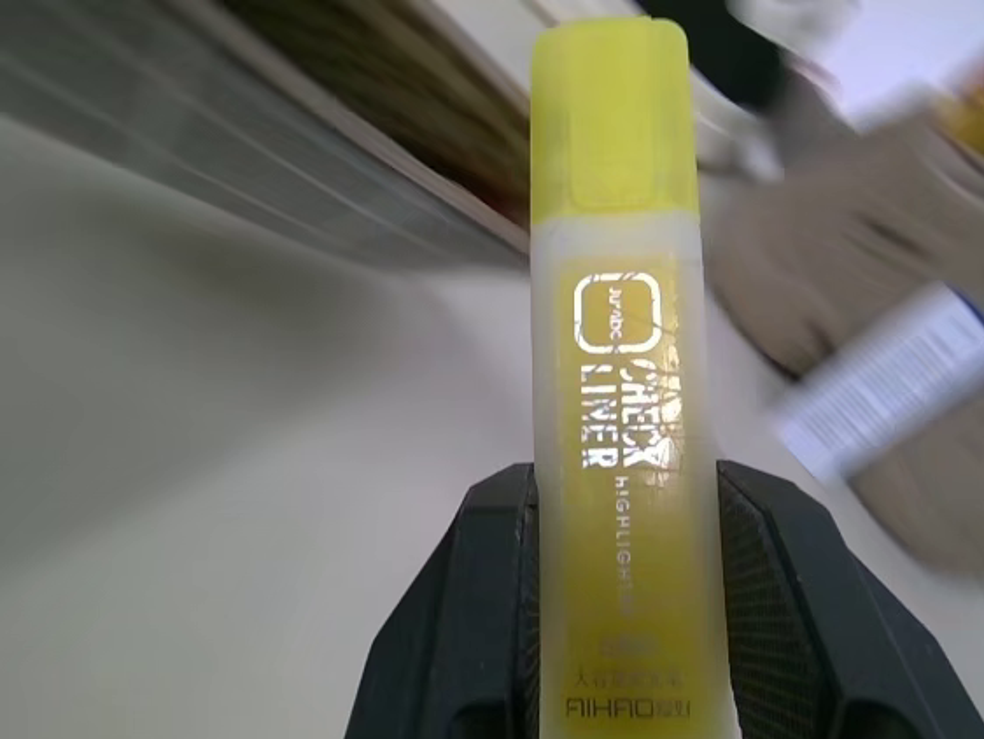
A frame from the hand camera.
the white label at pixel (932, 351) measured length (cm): 10.6
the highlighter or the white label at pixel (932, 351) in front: highlighter
